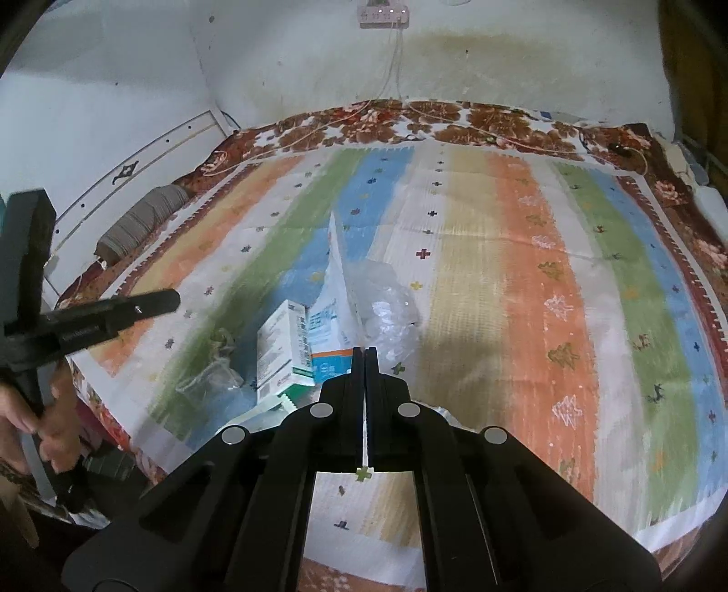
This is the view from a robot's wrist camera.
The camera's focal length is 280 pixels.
0.3 metres: is the point at <290, 170> farther than that from the camera? (yes/no) Answer: yes
1.3 metres: is the point at <488, 123> farther than that from the camera? (yes/no) Answer: no
0.28 metres: is the point at <301, 254> farther than that from the camera? (yes/no) Answer: yes
1 metre: is the point at <364, 167> farther than that from the camera? (yes/no) Answer: no
0.82 metres: is the point at <228, 301> farther than that from the camera? (yes/no) Answer: no
0.2 metres: is the point at <214, 287> farther than that from the camera? (yes/no) Answer: yes
how far away is the point at <210, 162> from the camera in this shot Answer: about 1.010 metres
How far from the point at <210, 162> is the point at <214, 287>? Answer: about 0.896 metres
